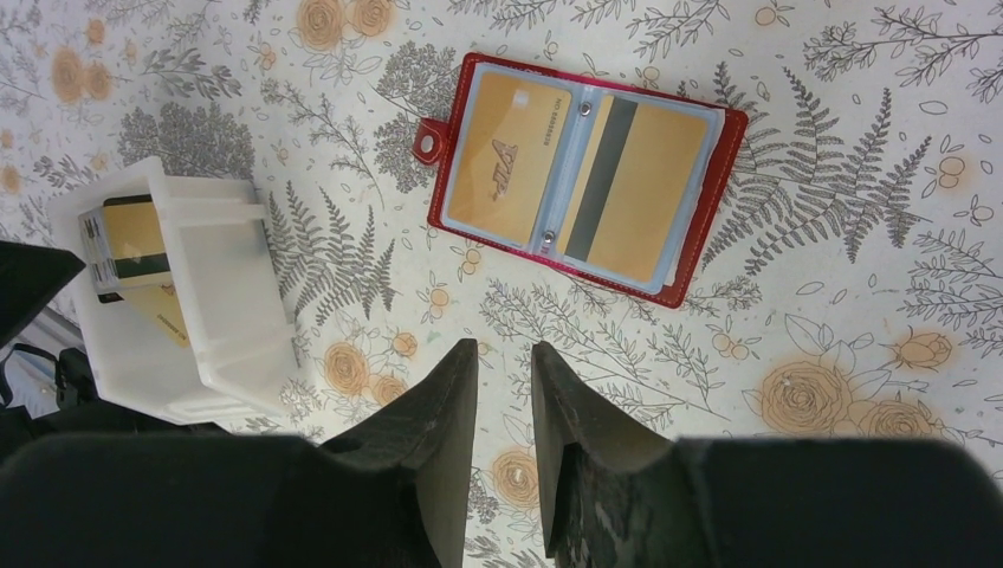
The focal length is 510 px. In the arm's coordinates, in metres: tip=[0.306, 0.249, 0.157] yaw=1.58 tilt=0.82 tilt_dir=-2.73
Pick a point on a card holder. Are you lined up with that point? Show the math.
Card holder: at (583, 160)
Going straight down, the gripper lands at: (608, 288)
Gap right in the image ≈ -0.013 m
Gap up in the image ≈ 0.068 m
Image right, in the arm's axes = (cos(yaw), sin(yaw)) = (cos(1.58), sin(1.58)) = (-0.009, 1.000)
Image up, in the arm's axes = (-sin(yaw), cos(yaw)) = (-1.000, -0.009)
Move = gap right × image right + gap up × image up = -0.013 × (-0.009, 1.000) + 0.068 × (-1.000, -0.009) = (-0.068, -0.014) m
Target = tip + move = (0.306, 0.249) + (-0.068, -0.014) = (0.238, 0.235) m
Distance to move = √((-0.068)² + (-0.014)²) = 0.069 m
Lined up (within 0.02 m)? 0.069 ≥ 0.02, so no
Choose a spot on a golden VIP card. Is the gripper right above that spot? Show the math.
Golden VIP card: at (506, 153)
Going straight down, the gripper lands at: (608, 288)
Gap right in the image ≈ -0.057 m
Gap up in the image ≈ 0.075 m
Image right, in the arm's axes = (cos(yaw), sin(yaw)) = (cos(1.58), sin(1.58)) = (-0.009, 1.000)
Image up, in the arm's axes = (-sin(yaw), cos(yaw)) = (-1.000, -0.009)
Move = gap right × image right + gap up × image up = -0.057 × (-0.009, 1.000) + 0.075 × (-1.000, -0.009) = (-0.074, -0.058) m
Target = tip + move = (0.306, 0.249) + (-0.074, -0.058) = (0.232, 0.191) m
Distance to move = √((-0.074)² + (-0.058)²) = 0.094 m
Lined up (within 0.02 m)? 0.094 ≥ 0.02, so no
